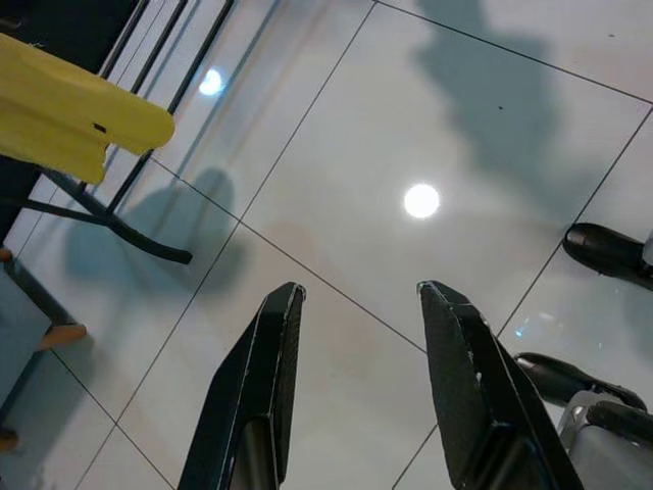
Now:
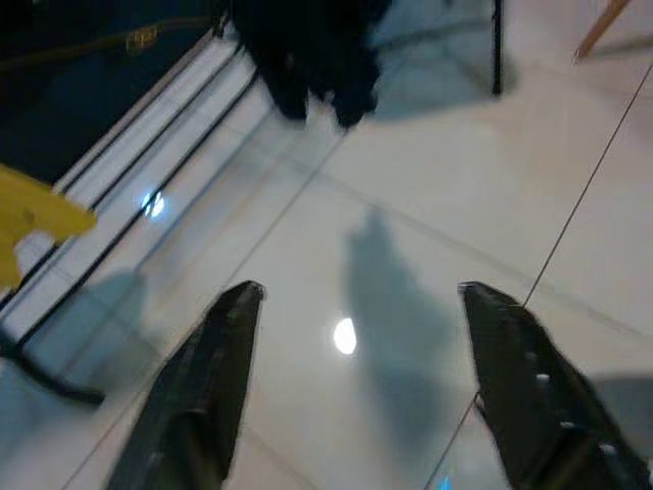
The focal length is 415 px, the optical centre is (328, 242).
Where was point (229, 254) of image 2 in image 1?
[289, 107]
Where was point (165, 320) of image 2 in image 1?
[235, 180]
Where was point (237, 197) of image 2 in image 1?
[290, 43]
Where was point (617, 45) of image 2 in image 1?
out of view
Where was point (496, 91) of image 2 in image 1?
out of view
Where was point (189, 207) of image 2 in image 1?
[242, 61]
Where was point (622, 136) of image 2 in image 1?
out of view
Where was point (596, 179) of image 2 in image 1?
out of view
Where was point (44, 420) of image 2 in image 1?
[146, 276]
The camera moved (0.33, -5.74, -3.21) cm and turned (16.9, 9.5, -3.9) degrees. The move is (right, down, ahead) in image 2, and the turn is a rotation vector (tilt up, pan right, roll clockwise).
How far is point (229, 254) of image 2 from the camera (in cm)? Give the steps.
Match in image 1: (289, 107)
Lens distortion: small
Corrected for the turn = (289, 107) rotated by (-16.9, -9.5, 3.9) degrees = (226, 228)
Disparity in y = 228 − 254 = -26 px
Pixels from centre = 228 − 242 = -14 px
Depth = (focal length × move down − pixels from centre × move ahead) / disparity = (415 × (-5.74) − (-14) × (-3.21)) / (-26) = (-2382.1 − 44.94) / (-26) = -2427.04 / (-26) = 93.3 cm
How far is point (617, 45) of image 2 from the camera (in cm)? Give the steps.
Match in image 1: out of view, so can't triangulate
Depth by eye ≈ 98.2 cm
